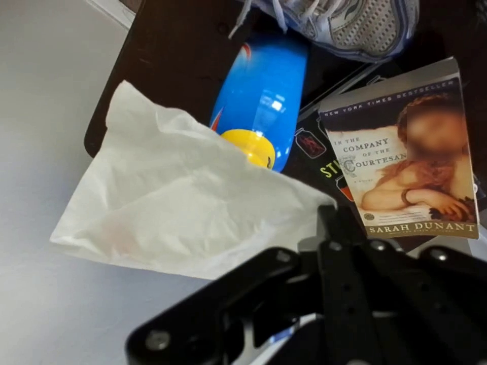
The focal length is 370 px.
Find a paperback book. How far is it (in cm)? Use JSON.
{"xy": [399, 157], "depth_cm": 39.3}
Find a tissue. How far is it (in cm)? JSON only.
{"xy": [186, 197], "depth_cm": 19.7}
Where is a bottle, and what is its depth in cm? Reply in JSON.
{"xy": [268, 92], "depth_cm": 30.7}
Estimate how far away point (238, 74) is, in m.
0.312
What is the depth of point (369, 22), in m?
0.313
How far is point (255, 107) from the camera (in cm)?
30.0
